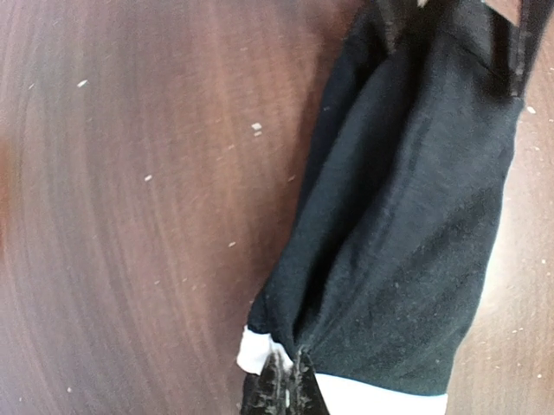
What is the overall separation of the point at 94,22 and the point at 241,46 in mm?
106

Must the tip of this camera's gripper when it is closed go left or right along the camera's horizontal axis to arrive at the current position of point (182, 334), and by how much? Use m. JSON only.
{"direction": "left", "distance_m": 0.053}

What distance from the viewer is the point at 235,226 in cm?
13.1

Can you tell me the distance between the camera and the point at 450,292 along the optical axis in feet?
0.401

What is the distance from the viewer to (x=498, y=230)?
126 mm

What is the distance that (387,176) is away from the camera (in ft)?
0.380

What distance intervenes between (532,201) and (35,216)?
0.973 ft

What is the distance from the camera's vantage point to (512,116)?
0.407 ft

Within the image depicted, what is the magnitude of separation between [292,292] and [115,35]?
0.565 ft

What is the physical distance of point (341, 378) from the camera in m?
0.110

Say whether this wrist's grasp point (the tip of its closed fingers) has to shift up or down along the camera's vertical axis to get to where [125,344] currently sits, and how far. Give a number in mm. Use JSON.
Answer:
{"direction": "down", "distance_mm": 18}

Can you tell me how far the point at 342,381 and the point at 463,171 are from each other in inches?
4.48

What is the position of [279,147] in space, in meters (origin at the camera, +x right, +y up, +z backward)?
(-0.003, 0.031, -0.129)

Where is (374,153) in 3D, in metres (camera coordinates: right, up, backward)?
(0.038, 0.027, -0.119)

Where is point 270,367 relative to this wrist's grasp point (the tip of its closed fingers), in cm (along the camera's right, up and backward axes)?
(-0.5, 0.6, 1.2)

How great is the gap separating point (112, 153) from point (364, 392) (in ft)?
0.559

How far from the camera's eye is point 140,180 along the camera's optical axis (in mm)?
132

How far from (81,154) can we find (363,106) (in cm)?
14.8

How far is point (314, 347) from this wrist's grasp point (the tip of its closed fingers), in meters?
0.018

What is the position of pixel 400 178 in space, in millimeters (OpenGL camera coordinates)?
(48, 16, -114)

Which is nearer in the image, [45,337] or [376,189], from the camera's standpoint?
[376,189]

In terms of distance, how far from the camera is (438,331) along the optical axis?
0.396ft

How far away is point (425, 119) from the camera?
0.115 metres
